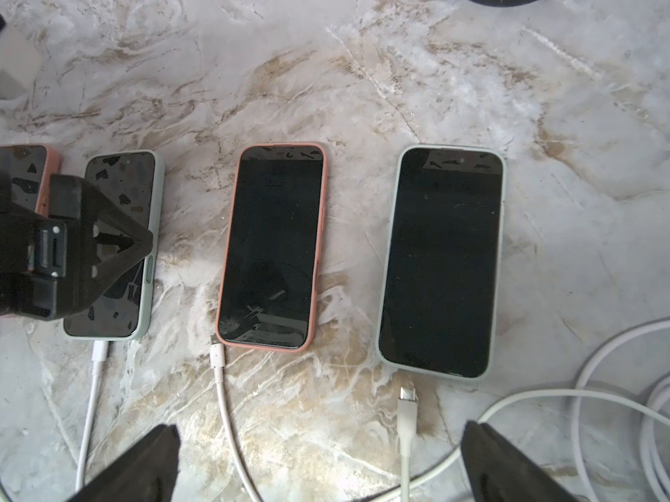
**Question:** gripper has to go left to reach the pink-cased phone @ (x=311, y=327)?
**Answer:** yes

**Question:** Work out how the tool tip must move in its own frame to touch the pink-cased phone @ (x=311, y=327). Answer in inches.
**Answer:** left 0.4 in, down 1.7 in and forward 4.3 in

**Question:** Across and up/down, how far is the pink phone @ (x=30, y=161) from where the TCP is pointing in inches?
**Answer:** left 10.7 in and up 1.8 in

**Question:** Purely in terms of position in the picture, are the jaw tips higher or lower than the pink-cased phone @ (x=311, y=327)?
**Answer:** lower

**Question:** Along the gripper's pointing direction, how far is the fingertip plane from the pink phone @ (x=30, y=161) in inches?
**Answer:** around 8.8 in

